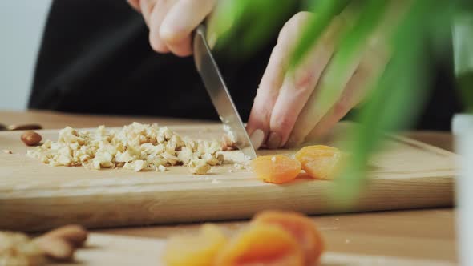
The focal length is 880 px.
Camera distance of the dried apricot half seen at (276, 168), in inches? Roughly is fine.
Answer: 22 inches
Camera distance of the whole almond seen at (62, 242), in inches? Roughly is fine.
Answer: 18 inches
Camera distance of the kitchen knife, in inches? Roughly is fine.
Answer: 27 inches
Can you estimate how long the whole almond seen at (62, 242) is, in inches? Roughly is fine.
Answer: 1 inch
